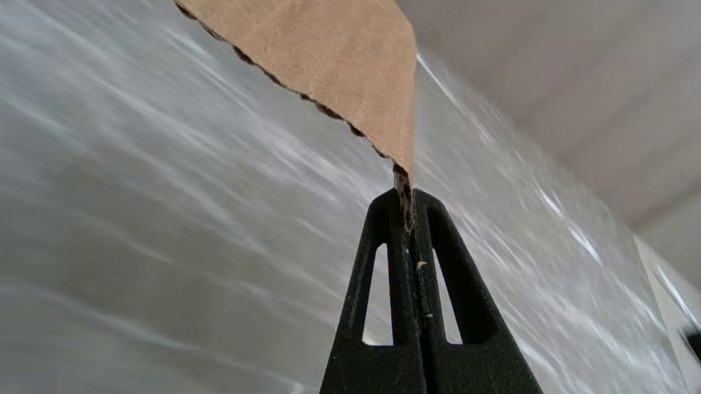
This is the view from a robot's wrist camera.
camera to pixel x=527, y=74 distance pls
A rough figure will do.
51 cm
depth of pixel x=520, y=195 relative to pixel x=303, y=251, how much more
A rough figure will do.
20 cm
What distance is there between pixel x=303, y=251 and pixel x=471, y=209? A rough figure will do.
17 cm
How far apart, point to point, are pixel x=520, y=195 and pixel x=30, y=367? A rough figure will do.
39 cm
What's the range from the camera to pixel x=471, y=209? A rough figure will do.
35 cm
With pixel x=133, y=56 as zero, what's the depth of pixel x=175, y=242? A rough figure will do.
-5 cm
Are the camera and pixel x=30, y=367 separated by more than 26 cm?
no
